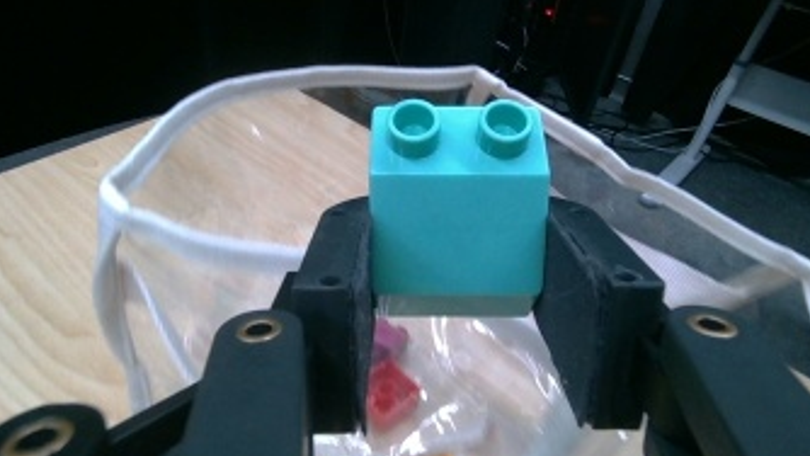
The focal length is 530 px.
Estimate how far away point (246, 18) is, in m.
1.472
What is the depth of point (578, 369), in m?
0.080
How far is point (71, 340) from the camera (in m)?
0.355
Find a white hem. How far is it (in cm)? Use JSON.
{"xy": [226, 93], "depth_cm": 24.1}
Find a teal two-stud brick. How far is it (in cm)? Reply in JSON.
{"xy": [457, 200], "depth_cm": 9.5}
